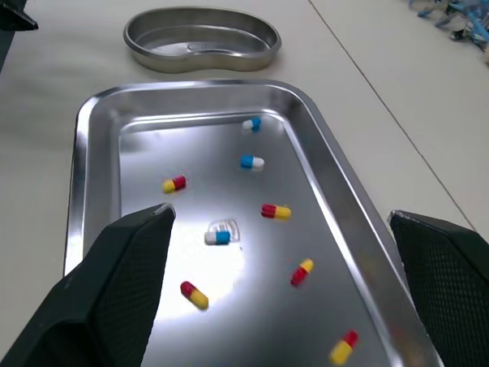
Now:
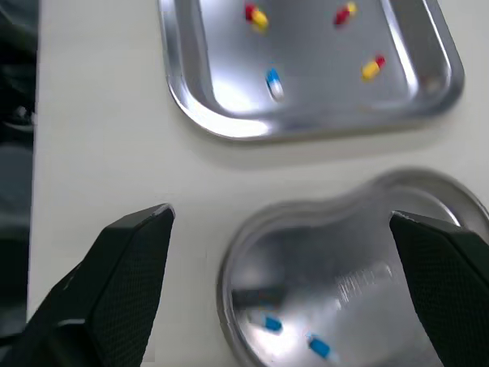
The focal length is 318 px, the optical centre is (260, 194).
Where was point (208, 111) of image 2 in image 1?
out of view
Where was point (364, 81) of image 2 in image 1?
[331, 366]
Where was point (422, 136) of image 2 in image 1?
out of view
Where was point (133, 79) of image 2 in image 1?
out of view
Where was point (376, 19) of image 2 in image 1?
[334, 268]
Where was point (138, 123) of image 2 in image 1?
out of view
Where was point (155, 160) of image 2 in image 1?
out of view
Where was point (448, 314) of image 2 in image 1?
on the gripper
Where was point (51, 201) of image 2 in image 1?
out of view
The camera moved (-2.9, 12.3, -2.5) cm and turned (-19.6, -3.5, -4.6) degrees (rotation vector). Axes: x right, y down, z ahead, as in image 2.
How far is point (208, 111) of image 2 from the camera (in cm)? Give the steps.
Match in image 1: out of view, so can't triangulate
Depth ≈ 19.7 cm
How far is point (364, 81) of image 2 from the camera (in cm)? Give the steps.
Match in image 1: (331, 366)
Lens distortion: small
Corrected for the turn = (331, 366) rotated by (19.6, 3.5, 4.6) degrees = (334, 250)
Disparity in y = 250 - 81 = 169 px
Pixels from centre = 250 - 194 = 56 px
Depth = (focal length · move down - pixels from centre · move ahead) / disparity = (318 · 12.3 - 56 · (-2.5)) / 169 = (3911.4 - (-140)) / 169 = 4051.4 / 169 = 24.0 cm
